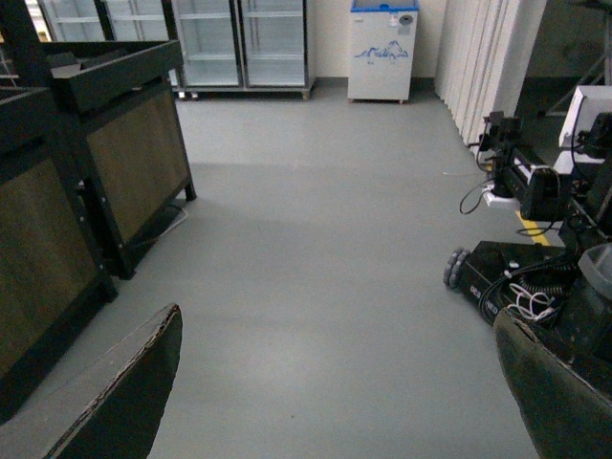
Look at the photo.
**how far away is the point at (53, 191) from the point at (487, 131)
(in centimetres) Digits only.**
124.9

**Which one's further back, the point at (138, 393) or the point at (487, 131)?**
point at (487, 131)

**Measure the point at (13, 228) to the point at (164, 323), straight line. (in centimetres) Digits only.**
108.8

